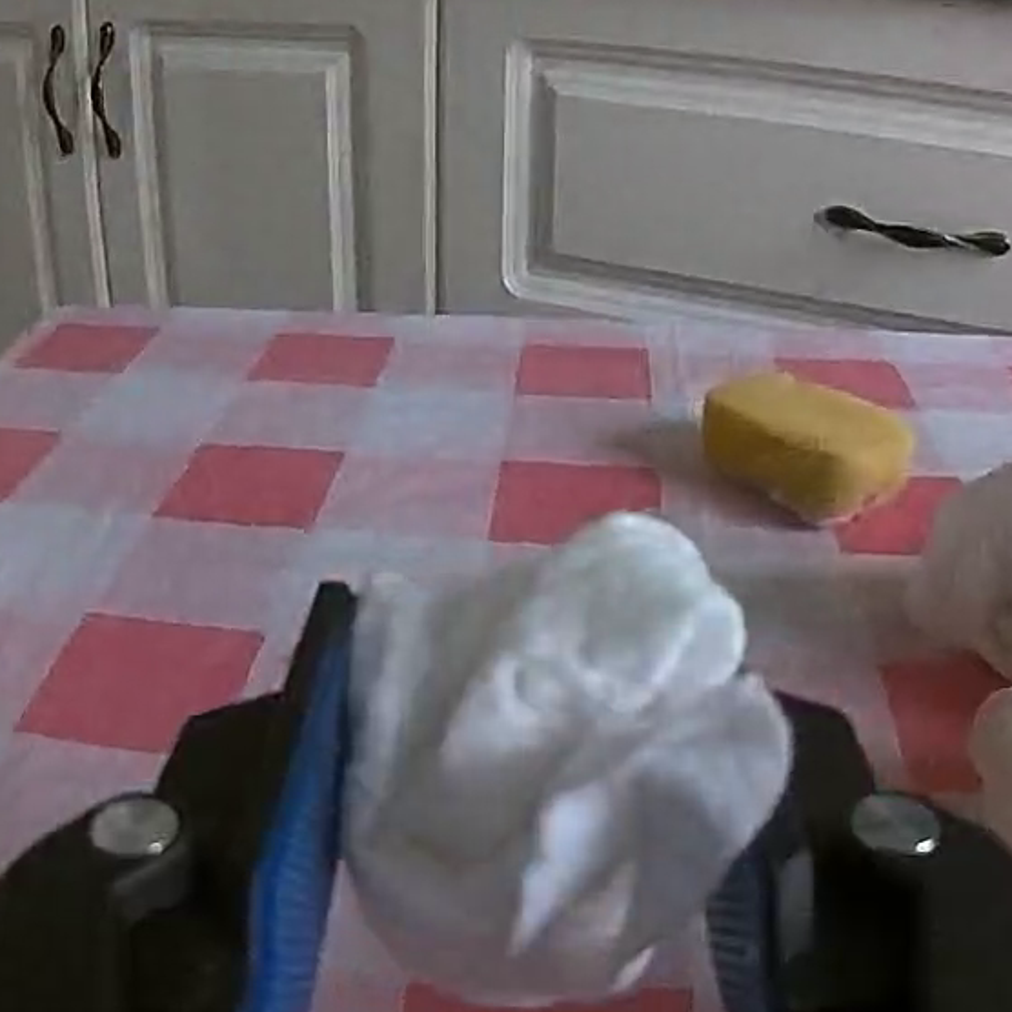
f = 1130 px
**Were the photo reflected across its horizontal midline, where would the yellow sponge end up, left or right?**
right

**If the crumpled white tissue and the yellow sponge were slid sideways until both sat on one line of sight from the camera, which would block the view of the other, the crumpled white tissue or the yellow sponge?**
the crumpled white tissue

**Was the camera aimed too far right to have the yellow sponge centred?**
no

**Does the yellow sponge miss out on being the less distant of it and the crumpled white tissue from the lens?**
yes

